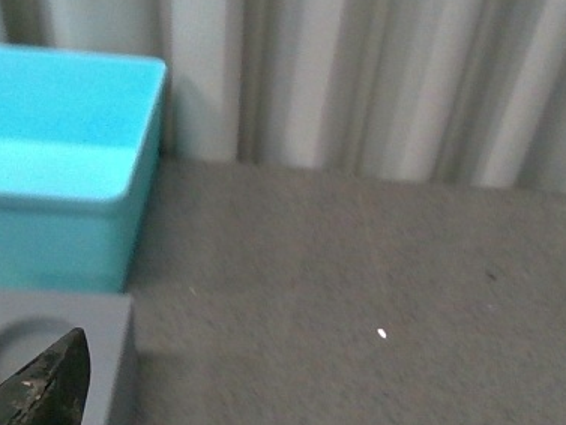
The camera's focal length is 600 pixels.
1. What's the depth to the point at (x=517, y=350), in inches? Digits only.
18.0
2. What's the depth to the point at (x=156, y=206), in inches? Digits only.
21.8
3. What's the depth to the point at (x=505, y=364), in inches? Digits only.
17.4
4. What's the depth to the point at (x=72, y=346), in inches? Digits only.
3.6
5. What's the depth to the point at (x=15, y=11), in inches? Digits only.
22.8
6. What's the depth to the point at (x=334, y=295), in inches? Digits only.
19.0
